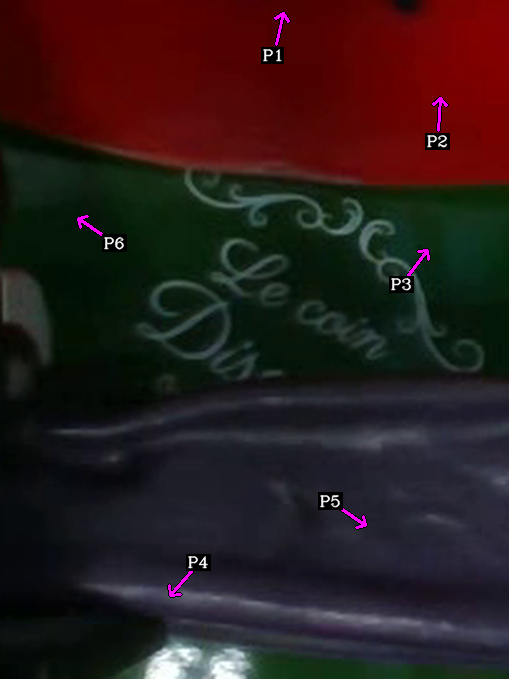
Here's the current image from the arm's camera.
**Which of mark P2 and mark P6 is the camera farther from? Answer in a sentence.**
That's mark P6.

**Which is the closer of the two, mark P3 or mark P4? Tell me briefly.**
mark P4

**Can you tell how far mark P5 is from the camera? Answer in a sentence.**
I'd say 0.185 metres.

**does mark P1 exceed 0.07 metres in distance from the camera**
yes

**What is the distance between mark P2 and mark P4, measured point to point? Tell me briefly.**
Looks like 0.071 metres.

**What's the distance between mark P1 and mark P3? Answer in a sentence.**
That's roughly 0.058 metres.

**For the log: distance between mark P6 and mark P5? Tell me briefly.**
roughly 0.071 metres

